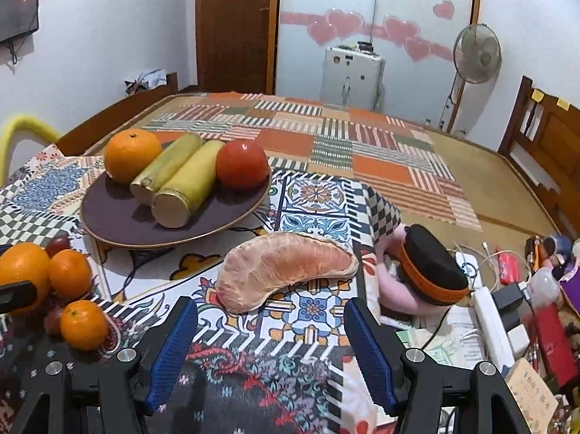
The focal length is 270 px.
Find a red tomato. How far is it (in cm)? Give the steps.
Position in the image: (241, 160)
Opposite edges: (216, 165), (268, 165)
Size in the image = 268 - 216 = 52 px
True size ≈ 4.7 cm
Depth = focal length * true size / size in the image = 270 * 4.7 / 52 = 24.4 cm
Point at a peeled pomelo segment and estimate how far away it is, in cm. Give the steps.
Position in the image: (268, 263)
Opposite edges: (215, 286), (339, 245)
Size in the image = sqrt((339 - 215)^2 + (286 - 245)^2) = 131 px
True size ≈ 9.6 cm
Depth = focal length * true size / size in the image = 270 * 9.6 / 131 = 19.8 cm
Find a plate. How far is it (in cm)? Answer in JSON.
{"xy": [112, 214], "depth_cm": 22.4}
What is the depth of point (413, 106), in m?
1.688
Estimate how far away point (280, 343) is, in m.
0.158
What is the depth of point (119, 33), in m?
1.260
